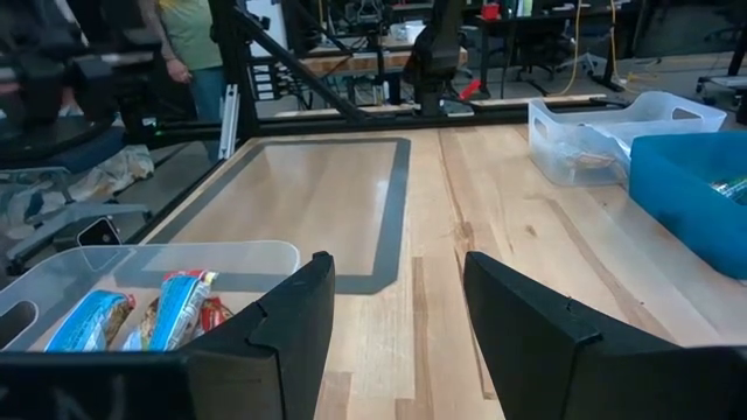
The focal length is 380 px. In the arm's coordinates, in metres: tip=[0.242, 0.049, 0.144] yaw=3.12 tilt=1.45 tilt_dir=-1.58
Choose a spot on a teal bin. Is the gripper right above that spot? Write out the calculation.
Teal bin: at (672, 196)
Spot straight below the gripper: below the image
Offset right in the image ≈ 0.271 m
Offset up in the image ≈ 0.245 m
Image right, in the arm's axes = (cos(yaw), sin(yaw)) = (cos(3.12), sin(3.12)) = (-1.000, 0.022)
Image up, in the arm's axes = (-sin(yaw), cos(yaw)) = (-0.022, -1.000)
Move = offset right × image right + offset up × image up = 0.271 × (-1.000, 0.022) + 0.245 × (-0.022, -1.000) = (-0.276, -0.239) m
New position = tip + move = (0.242, 0.049) + (-0.276, -0.239) = (-0.034, -0.190) m
Length of the move = √((-0.276)² + (-0.239)²) = 0.365 m
Lined up (within 0.02 m)? 0.365 ≥ 0.02, so no
